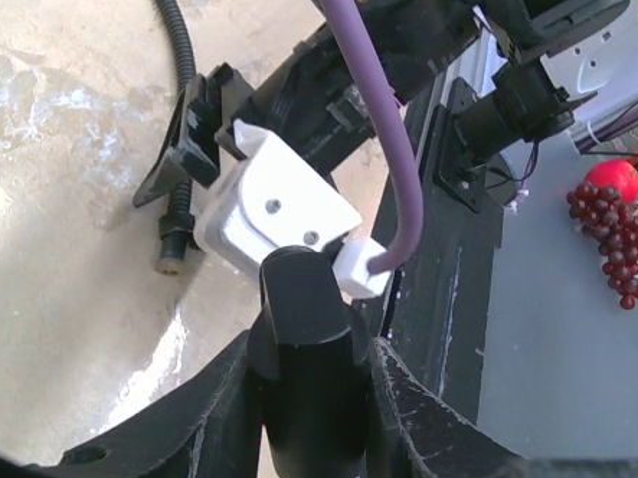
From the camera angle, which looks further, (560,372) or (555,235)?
(555,235)

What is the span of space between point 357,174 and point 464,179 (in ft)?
0.511

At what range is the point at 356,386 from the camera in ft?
0.362

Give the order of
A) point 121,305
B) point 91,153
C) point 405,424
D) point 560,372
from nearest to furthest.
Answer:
point 405,424, point 121,305, point 91,153, point 560,372

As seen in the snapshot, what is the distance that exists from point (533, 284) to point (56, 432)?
1.681 feet

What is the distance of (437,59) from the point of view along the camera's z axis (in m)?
0.258

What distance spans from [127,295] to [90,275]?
0.076 ft

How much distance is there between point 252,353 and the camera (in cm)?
12.2

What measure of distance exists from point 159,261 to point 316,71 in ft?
0.502

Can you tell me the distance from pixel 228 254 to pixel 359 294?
5.5cm

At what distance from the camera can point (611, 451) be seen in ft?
1.937

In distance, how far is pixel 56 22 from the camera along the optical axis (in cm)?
37.2

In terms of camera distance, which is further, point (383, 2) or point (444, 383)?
point (444, 383)

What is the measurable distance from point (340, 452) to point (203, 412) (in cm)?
3.8

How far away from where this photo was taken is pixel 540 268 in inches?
25.61

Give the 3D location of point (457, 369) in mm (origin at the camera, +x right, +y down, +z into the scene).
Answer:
(120, 113, 480)

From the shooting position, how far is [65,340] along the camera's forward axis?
297mm

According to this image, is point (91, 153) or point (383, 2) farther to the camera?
point (91, 153)

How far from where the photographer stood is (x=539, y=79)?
0.540 metres

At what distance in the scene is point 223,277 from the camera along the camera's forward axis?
0.375 metres

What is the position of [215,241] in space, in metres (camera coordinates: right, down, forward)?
(-0.037, 0.001, 0.202)

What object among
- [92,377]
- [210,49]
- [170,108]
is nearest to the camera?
[92,377]

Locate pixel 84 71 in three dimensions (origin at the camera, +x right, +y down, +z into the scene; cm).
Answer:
(-15.1, -10.8, 37.0)
